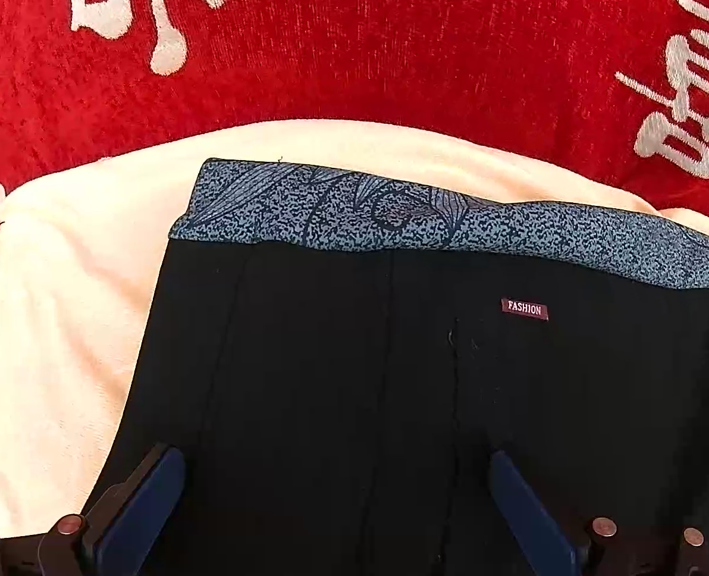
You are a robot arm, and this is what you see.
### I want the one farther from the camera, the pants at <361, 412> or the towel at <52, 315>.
the towel

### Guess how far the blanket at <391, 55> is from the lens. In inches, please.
6 inches

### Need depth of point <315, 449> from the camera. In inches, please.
4 inches

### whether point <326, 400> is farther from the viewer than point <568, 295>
no

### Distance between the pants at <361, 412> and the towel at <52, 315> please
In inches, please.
7 inches

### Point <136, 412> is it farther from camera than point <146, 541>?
yes

